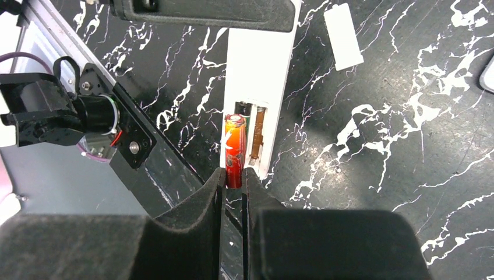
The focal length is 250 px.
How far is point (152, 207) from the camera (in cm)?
41.2
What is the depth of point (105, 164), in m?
0.45
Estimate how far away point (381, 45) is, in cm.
24.3
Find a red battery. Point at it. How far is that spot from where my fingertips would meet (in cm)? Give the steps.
Where the fingertips would meet: at (234, 172), depth ~ 14.9 cm
Red battery: at (233, 119), depth ~ 12.9 cm
Ahead = object depth - fingertip depth = 12.9 - 14.9 = -2.0 cm
Right of the fingertips ~ 0.1 cm
Down from the fingertips ~ -2.9 cm
Straight-line distance = sqrt(ahead**2 + right**2 + down**2) = sqrt((-2.0)**2 + 0.1**2 + (-2.9)**2) = 3.5 cm
